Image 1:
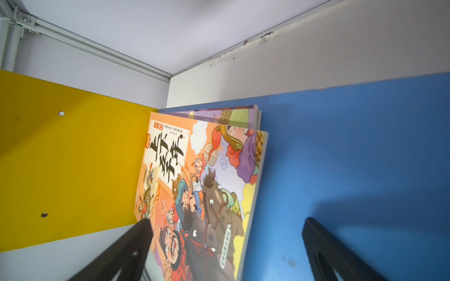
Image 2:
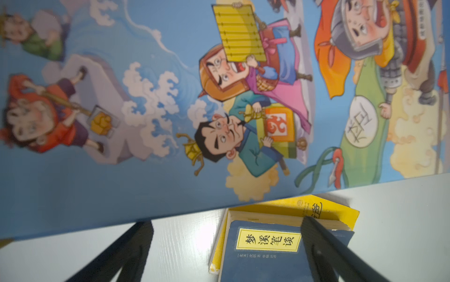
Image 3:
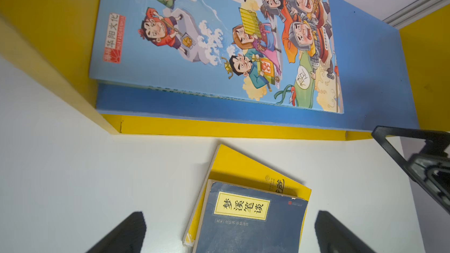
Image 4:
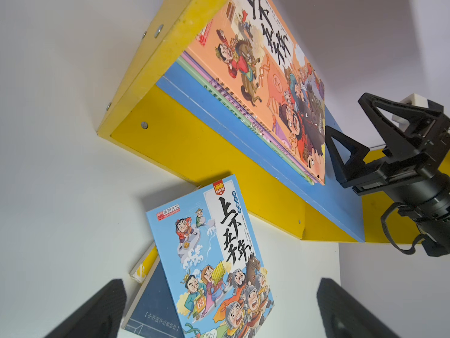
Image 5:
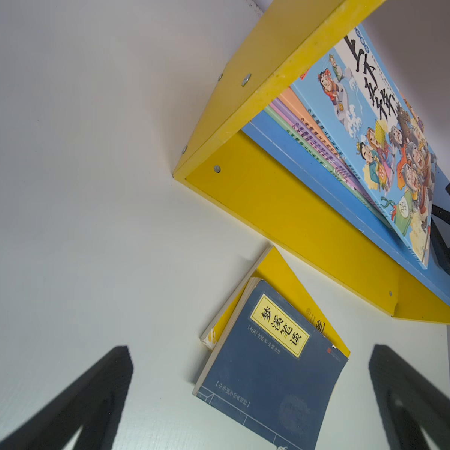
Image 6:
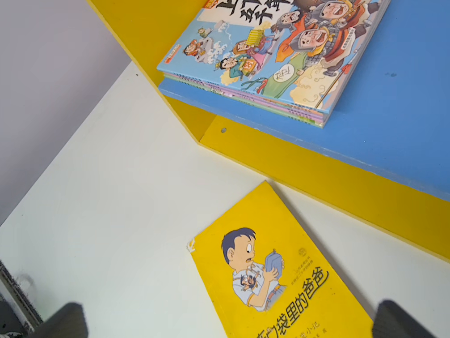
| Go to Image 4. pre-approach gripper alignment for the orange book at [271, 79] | right 5.4 cm / up 7.6 cm |
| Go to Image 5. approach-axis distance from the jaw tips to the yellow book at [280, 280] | 21.1 cm |
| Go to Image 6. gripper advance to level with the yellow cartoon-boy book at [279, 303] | 17.8 cm |
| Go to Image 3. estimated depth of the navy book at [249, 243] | 27.9 cm |
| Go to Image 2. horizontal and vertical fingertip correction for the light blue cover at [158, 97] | left 2.8 cm / up 7.2 cm |
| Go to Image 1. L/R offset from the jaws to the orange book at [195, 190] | left 3.0 cm |
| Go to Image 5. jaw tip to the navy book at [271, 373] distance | 24.3 cm |
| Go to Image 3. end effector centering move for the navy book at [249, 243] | right 3.1 cm / down 19.8 cm |
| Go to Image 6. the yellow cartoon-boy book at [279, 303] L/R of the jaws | right |
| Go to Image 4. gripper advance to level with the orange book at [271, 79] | 17.0 cm |
